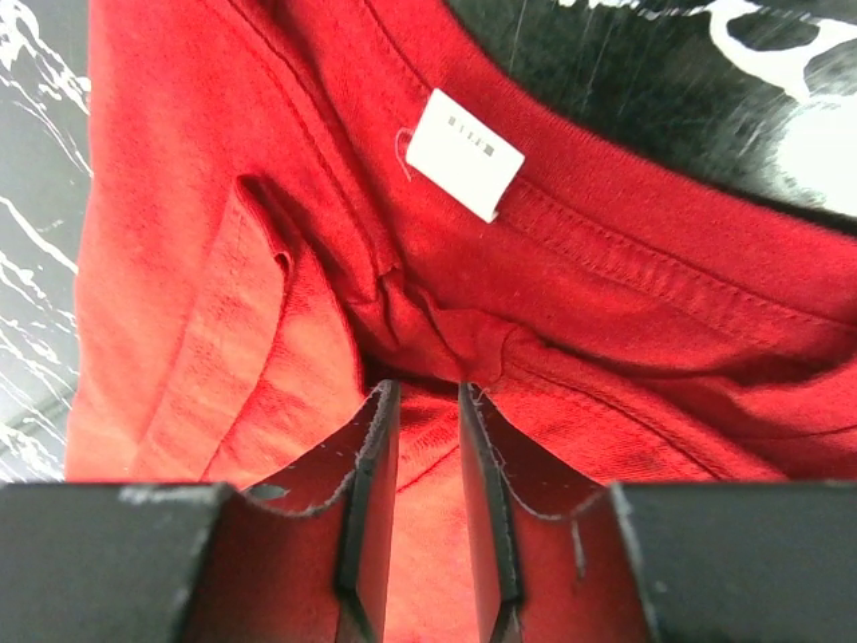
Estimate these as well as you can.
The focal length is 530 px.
To slide the red cloth located at (659, 324) away from the centre of the photo, which side of it should I push, right or left?
left
Starting from the centre of the picture, which direction leads away from the red cloth located at (659, 324), left or right?
left
